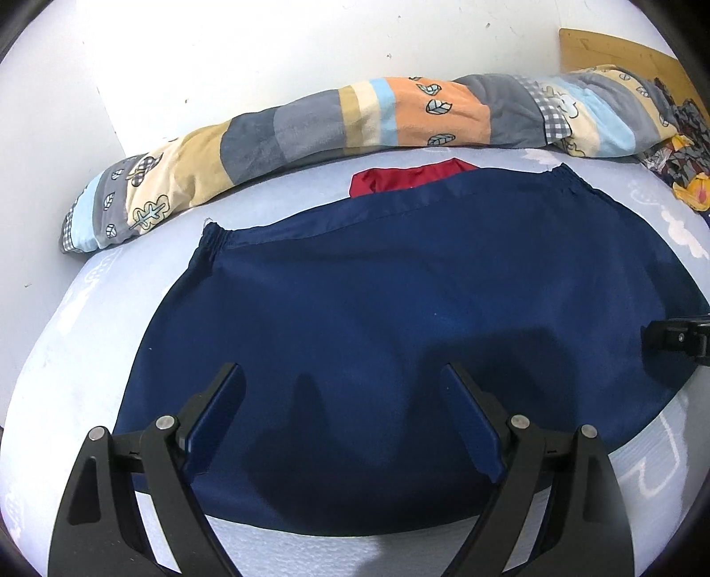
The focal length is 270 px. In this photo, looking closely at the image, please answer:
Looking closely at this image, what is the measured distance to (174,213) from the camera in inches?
18.78

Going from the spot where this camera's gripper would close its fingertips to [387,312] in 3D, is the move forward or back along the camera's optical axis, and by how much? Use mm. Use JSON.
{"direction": "forward", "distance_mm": 36}

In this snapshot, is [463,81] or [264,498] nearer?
[264,498]

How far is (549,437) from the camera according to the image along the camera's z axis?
5.7cm

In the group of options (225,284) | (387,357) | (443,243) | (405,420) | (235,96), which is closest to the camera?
(405,420)

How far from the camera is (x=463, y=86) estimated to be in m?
0.368

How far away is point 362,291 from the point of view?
0.182 meters

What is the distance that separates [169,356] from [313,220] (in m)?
0.183

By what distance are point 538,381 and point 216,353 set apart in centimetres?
20.2

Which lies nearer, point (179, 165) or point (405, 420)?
point (405, 420)

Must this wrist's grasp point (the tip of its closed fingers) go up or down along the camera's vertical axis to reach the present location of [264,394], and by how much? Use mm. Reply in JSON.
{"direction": "down", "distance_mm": 25}

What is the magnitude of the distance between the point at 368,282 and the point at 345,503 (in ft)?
0.446

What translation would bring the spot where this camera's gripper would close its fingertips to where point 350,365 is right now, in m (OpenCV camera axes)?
(0.004, 0.006, 0.019)

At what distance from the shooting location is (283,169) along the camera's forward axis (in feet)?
1.474

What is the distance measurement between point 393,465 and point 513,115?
52.6 centimetres

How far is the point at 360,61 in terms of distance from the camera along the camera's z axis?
66.8 cm

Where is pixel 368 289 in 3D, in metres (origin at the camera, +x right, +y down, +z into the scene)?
(0.017, -0.002, 0.182)

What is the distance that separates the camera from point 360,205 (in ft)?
0.857

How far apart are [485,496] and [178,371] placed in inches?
8.09

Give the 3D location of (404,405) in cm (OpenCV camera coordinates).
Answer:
(3.1, 5.7, 12.7)

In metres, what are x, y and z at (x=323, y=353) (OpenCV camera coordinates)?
(-0.011, 0.036, 0.159)

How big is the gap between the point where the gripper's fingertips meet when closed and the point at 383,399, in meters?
0.029

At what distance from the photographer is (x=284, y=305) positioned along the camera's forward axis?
7.58 inches

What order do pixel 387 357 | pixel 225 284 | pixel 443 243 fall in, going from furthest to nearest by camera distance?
pixel 225 284, pixel 443 243, pixel 387 357

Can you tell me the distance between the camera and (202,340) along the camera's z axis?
0.618 feet

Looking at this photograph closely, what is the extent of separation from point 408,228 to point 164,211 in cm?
48.9

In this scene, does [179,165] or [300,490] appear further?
[179,165]
